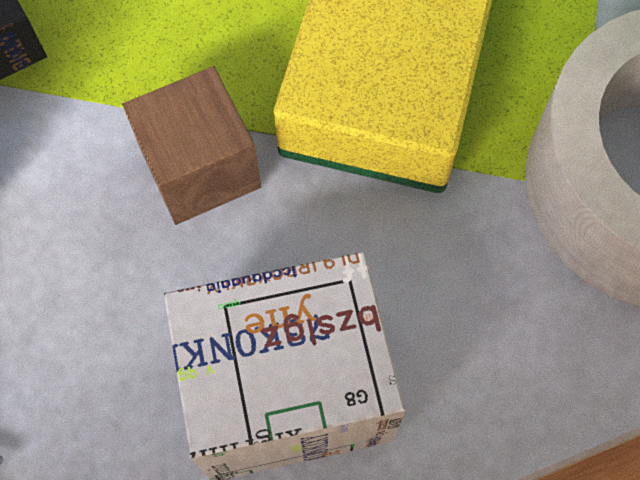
How far away does the box at pixel [283, 367] sit from the point where this was shot? No need to be exact.
=> The box at pixel [283, 367] appears at a camera distance of 29 centimetres.
How far do you reckon the surface at [391, 33] is from the box at pixel [283, 367]? No need to be exact.
=> The surface at [391, 33] and the box at pixel [283, 367] are 15 centimetres apart.
How far away from the viewer does the surface at [113, 268] sit? No need to be exact.
=> In camera coordinates, the surface at [113, 268] has a depth of 37 centimetres.
What distance separates the cube at pixel [194, 144] from the camera? No need to be exact.
=> Measured from the camera, the cube at pixel [194, 144] is 35 centimetres away.
